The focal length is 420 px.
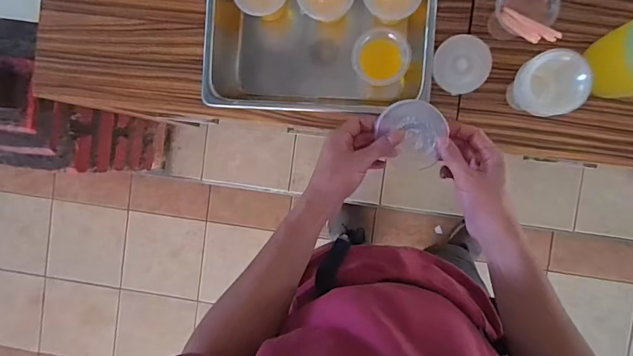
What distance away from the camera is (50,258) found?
1.563 metres

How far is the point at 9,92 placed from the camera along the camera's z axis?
0.906 meters

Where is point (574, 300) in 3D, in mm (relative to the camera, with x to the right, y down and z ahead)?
(850, 403, 1369)

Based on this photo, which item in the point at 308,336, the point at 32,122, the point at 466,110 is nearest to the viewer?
the point at 308,336

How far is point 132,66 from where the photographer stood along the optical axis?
78.3 centimetres

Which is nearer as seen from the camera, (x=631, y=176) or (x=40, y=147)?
(x=40, y=147)

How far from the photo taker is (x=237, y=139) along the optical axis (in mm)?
1362

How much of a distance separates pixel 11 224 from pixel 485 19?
171.8 cm

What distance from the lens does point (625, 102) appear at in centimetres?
69.3

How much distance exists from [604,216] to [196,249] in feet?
4.429

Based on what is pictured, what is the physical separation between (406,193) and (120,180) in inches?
40.17

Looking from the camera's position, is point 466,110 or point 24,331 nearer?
point 466,110

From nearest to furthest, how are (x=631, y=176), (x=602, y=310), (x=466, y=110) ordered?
(x=466, y=110) → (x=631, y=176) → (x=602, y=310)

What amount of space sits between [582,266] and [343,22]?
1.158m

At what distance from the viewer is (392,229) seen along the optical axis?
1.420 meters

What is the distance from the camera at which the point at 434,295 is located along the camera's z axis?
43.6 cm

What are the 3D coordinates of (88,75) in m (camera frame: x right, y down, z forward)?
(-0.426, -0.191, 0.778)

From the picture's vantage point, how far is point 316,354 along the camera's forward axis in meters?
0.361

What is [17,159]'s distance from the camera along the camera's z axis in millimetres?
951

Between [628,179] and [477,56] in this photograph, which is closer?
[477,56]

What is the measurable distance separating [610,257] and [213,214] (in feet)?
4.362

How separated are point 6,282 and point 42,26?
50.02 inches

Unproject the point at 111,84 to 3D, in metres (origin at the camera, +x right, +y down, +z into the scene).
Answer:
(-0.390, -0.177, 0.791)
